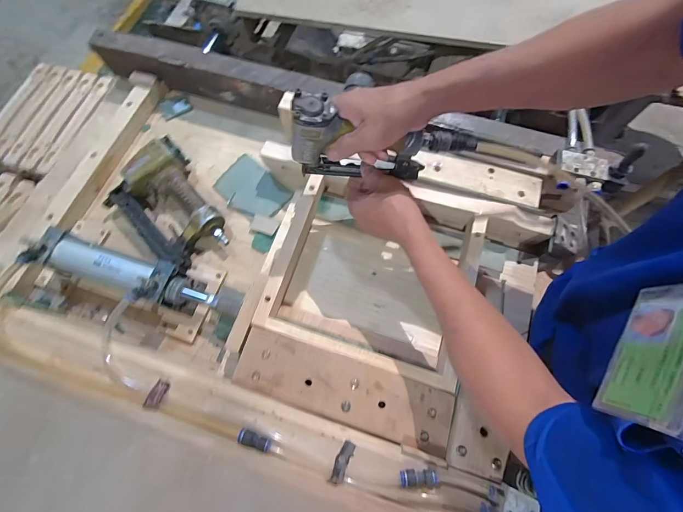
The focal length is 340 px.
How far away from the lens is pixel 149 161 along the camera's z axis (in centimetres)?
57.7

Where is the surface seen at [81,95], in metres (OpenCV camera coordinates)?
(-1.125, -0.692, 1.457)

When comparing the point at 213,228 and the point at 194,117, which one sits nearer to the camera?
the point at 213,228

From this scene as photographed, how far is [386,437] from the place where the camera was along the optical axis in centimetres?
42.1

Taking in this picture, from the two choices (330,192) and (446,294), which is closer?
(446,294)

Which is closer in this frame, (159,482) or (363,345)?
(159,482)

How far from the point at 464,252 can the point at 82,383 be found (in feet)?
1.743

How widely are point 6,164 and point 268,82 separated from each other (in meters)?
1.377

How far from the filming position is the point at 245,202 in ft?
2.012

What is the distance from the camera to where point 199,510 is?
0.327 meters

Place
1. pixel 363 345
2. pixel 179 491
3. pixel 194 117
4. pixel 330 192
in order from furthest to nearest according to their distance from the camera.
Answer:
pixel 194 117 > pixel 330 192 > pixel 363 345 > pixel 179 491

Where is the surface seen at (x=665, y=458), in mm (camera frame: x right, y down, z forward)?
(197, 123, 205)

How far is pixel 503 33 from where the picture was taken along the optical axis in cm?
59.4

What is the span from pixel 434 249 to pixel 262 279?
250 millimetres

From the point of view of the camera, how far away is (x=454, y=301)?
0.366 metres

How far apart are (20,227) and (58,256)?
0.657ft

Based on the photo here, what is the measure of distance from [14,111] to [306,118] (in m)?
1.761

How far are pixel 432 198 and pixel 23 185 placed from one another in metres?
1.534

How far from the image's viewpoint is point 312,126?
38.9 cm

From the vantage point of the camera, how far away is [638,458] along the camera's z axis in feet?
0.704

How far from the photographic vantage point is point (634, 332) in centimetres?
25.1

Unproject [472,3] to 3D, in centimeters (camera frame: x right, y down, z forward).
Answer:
(23.8, -45.8, 61.1)

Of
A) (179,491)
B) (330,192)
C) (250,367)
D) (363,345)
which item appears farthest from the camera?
(330,192)
